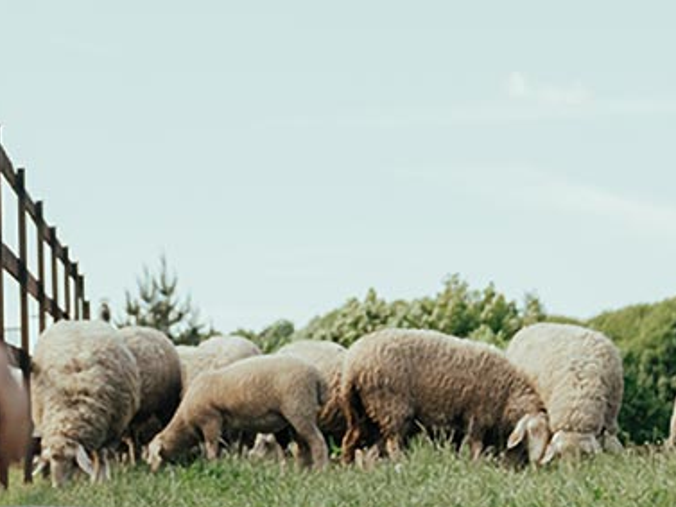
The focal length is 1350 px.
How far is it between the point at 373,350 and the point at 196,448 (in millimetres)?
1741

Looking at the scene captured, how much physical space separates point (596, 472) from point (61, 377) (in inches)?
153

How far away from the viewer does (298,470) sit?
8.58 meters

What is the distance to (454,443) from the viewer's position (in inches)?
479

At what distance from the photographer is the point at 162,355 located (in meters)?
12.0

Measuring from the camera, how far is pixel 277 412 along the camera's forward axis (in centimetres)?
1112

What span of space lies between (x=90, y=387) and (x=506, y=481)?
3818mm

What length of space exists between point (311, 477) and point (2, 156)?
390cm

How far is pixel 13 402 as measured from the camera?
76.0 inches

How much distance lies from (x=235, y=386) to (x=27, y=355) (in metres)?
1.96

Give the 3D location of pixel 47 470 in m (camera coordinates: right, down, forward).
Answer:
(-2.07, 1.55, 9.48)

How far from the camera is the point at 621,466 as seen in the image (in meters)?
7.91

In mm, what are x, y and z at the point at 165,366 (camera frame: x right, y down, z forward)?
(-1541, 1014, 12027)

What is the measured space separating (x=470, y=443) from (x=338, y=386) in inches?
56.2

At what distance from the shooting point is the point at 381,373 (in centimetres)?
1154

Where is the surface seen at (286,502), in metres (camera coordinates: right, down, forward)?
(-0.22, 1.04, 5.63)

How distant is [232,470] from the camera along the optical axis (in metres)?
8.30

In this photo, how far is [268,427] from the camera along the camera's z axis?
11319mm
